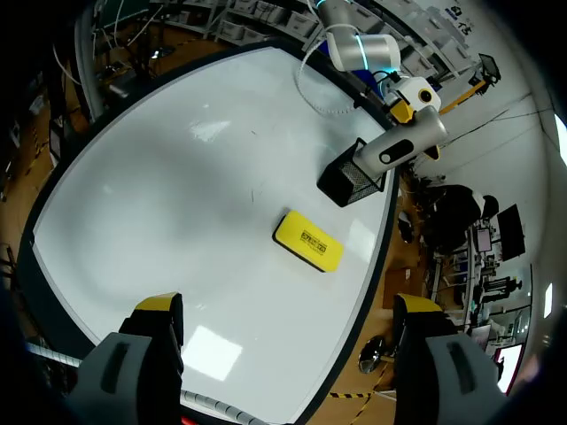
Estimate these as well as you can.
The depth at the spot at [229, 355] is 19.5 centimetres.
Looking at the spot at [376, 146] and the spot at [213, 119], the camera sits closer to the spot at [376, 146].
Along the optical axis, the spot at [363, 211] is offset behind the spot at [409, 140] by 18.5 centimetres.
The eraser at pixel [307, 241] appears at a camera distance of 27.0 centimetres.
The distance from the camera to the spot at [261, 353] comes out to 21.4 centimetres.
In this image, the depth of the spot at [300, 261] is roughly 28.2 centimetres.
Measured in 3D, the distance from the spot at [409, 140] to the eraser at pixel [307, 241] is 20.3 centimetres.
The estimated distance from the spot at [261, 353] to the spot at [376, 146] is 34.1 centimetres.
